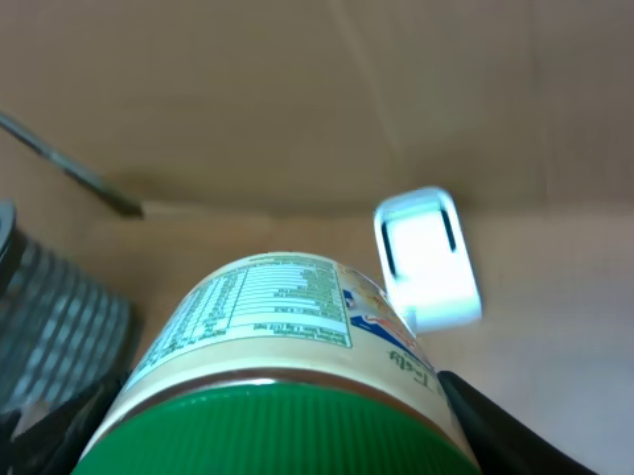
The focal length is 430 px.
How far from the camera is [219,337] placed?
0.247 ft

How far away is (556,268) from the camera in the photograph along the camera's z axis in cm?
46.9

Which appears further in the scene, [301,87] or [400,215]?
[400,215]

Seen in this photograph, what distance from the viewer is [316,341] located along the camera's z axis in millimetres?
74

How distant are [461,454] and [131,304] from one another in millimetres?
759

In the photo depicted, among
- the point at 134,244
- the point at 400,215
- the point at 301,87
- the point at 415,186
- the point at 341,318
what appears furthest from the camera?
the point at 134,244

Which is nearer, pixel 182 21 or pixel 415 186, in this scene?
pixel 182 21

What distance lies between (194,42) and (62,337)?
16.94 inches

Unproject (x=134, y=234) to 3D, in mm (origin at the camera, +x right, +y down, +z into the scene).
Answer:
(-370, -7, 838)

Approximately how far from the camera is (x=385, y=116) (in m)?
0.44

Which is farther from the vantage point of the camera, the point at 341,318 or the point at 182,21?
the point at 182,21

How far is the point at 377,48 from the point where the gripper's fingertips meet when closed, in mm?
343

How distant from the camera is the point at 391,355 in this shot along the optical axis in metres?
0.08

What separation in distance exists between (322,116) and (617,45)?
0.26m

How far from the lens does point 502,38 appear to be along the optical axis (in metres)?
0.33

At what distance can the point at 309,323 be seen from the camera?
0.258 ft

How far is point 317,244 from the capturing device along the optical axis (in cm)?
62.3

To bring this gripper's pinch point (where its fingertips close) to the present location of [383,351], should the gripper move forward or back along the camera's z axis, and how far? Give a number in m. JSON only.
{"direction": "back", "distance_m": 0.017}

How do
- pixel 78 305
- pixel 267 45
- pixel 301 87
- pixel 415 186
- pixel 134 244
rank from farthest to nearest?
1. pixel 134 244
2. pixel 78 305
3. pixel 415 186
4. pixel 301 87
5. pixel 267 45

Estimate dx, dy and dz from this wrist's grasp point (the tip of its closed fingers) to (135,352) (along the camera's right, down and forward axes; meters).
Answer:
(-0.289, 0.154, 0.582)

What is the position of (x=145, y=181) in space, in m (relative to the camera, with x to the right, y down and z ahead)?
(-0.312, -0.102, 0.757)

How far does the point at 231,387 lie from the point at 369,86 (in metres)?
0.39

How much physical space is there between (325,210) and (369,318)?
564mm

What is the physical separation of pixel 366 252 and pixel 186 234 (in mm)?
356

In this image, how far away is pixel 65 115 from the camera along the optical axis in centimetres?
63.2

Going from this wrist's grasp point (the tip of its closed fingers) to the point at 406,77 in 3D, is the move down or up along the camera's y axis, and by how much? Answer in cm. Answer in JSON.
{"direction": "up", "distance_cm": 17.9}

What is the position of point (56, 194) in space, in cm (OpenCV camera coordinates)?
(-65.7, -10.8, 102.6)
